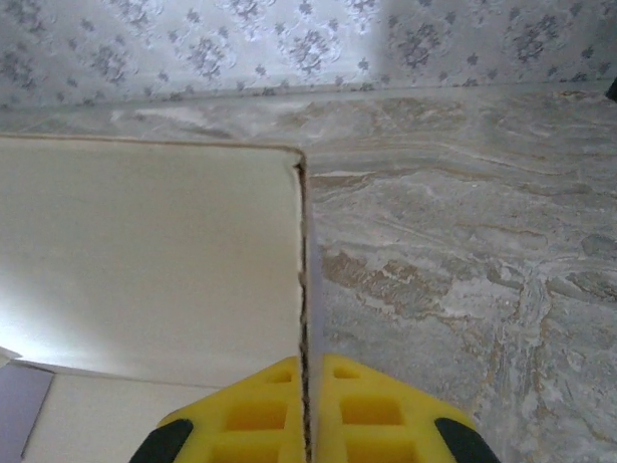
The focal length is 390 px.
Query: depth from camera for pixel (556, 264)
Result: ~28.7 cm.
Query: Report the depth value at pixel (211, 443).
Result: ~5.9 cm.
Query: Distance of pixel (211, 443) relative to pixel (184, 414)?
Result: ~1.1 cm.
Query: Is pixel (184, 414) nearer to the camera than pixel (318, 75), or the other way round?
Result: Pixel (184, 414).
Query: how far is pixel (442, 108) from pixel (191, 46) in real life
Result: ~27.6 cm.
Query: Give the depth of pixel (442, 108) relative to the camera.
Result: ~39.8 cm.
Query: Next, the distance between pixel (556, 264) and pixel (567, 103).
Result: ~19.4 cm.
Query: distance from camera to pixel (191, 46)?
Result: ~42.1 cm.
